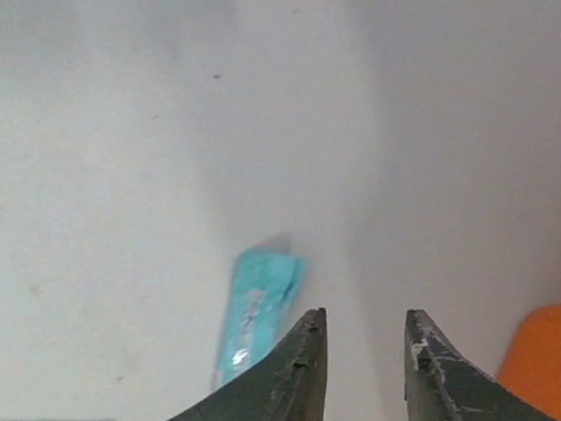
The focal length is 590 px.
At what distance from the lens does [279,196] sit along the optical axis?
0.753 feet

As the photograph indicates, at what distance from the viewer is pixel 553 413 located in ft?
0.713

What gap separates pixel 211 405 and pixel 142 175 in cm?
13.7

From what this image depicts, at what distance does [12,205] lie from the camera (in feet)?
0.657

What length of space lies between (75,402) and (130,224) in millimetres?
62

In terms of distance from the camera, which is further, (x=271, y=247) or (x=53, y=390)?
(x=271, y=247)

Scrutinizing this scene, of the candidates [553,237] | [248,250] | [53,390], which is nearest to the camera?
[53,390]

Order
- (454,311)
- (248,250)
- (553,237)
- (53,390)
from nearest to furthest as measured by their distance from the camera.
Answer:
1. (53,390)
2. (248,250)
3. (454,311)
4. (553,237)

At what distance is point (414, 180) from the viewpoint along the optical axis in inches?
9.84

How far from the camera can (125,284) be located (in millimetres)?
210

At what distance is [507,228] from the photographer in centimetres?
26.6

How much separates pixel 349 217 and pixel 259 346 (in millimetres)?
63

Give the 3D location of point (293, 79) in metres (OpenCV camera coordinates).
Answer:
(0.006, -0.050, 0.233)

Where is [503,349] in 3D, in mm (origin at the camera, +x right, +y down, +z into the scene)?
(105, 66, 262)

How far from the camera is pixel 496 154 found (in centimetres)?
26.5

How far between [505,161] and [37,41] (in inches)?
7.69

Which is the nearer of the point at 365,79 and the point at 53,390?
the point at 53,390

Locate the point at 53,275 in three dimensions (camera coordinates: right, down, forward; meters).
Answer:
(-0.073, 0.022, 0.203)

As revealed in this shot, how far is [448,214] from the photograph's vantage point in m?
0.255

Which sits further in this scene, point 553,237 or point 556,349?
point 553,237

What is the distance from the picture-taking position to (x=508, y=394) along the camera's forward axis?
0.086 m

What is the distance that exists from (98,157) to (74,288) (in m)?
0.044

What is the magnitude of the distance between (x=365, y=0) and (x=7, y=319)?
178 millimetres
